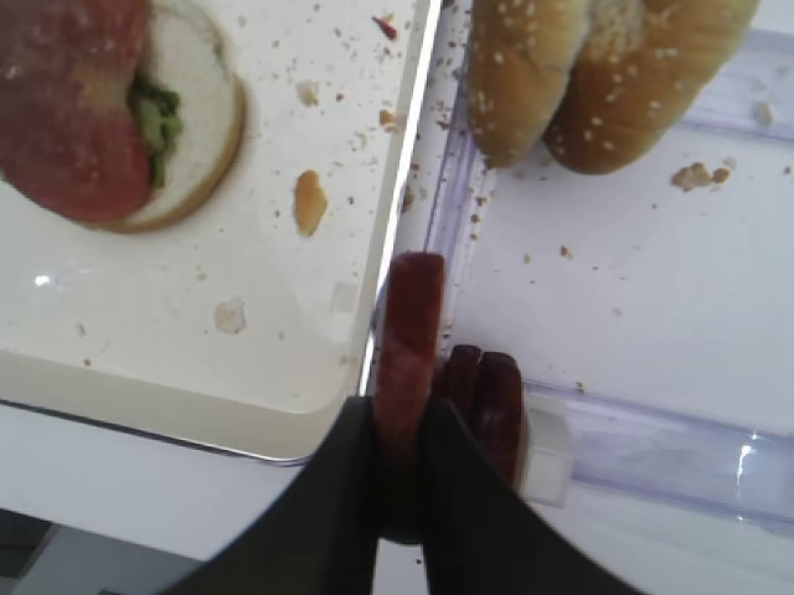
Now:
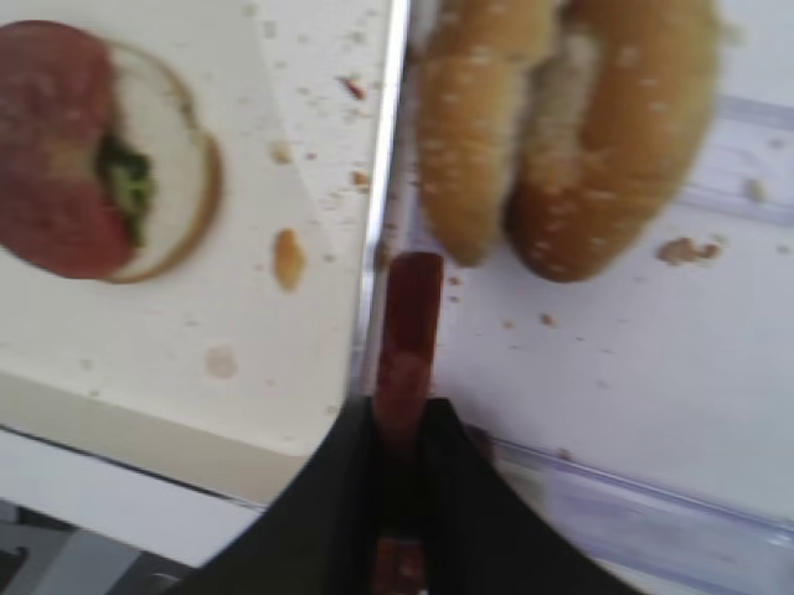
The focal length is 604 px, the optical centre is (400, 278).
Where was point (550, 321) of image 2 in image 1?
[567, 253]
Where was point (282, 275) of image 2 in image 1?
[300, 221]
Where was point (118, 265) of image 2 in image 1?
[134, 208]
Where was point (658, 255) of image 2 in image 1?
[674, 182]
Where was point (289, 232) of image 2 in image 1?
[312, 175]
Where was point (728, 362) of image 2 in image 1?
[742, 283]
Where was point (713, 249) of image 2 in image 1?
[724, 173]
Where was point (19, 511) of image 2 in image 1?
out of view
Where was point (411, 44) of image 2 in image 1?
out of view
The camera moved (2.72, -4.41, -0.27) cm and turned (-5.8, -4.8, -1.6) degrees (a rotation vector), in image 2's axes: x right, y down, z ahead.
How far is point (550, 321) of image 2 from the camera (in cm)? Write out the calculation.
Match in image 1: (567, 253)
Lens distortion: small
Corrected for the turn = (567, 253) rotated by (5.8, 4.8, 1.6) degrees = (626, 195)
Parallax in y = 195 - 321 = -126 px
Pixels from centre = 195 - 278 = -83 px
Depth = (focal length * move down - pixels from centre * move ahead) / parallax = (604 * (-4.41) - (-83) * (-0.27)) / (-126) = (-2663.64 - 22.41) / (-126) = -2686.05 / (-126) = 21.3 cm
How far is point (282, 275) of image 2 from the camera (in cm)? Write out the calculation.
Match in image 1: (300, 221)
Lens distortion: small
Corrected for the turn = (300, 221) rotated by (5.8, 4.8, 1.6) degrees = (353, 157)
Parallax in y = 157 - 275 = -118 px
Pixels from centre = 157 - 278 = -121 px
Depth = (focal length * move down - pixels from centre * move ahead) / parallax = (604 * (-4.41) - (-121) * (-0.27)) / (-118) = (-2663.64 - 32.67) / (-118) = -2696.31 / (-118) = 22.9 cm
